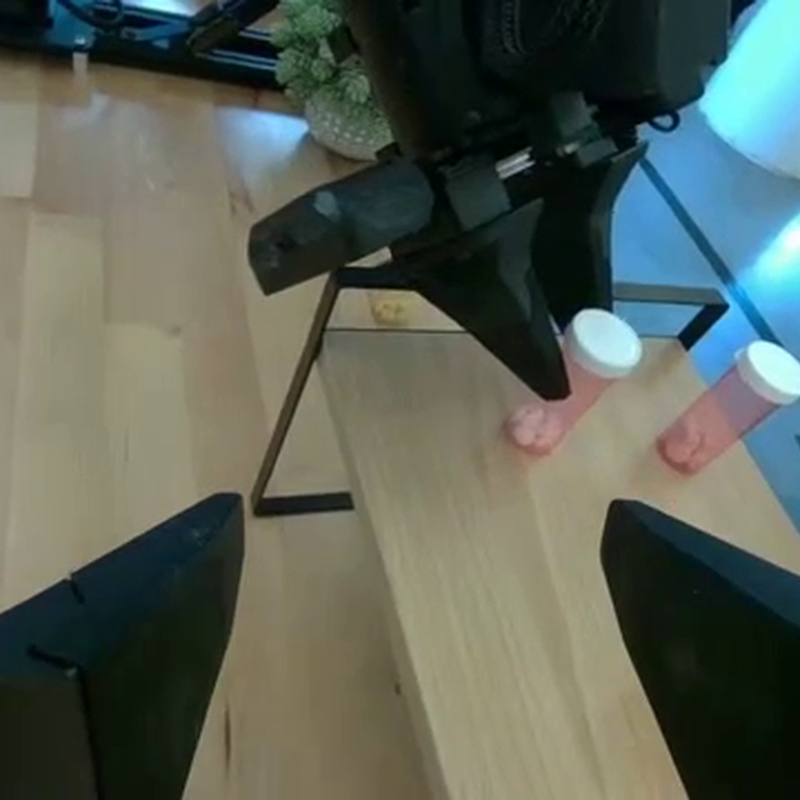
(1) If someone looked at this image through the back of the sheet, on which side of the white cap at (x=772, y=374) would they see the small pink bottle at (x=601, y=341), left or right?
Solution: Right
(2) To shift a zoomed-in viewing window from the white cap at (x=772, y=374) over to the small pink bottle at (x=601, y=341), would the window move right or left?
Solution: Left
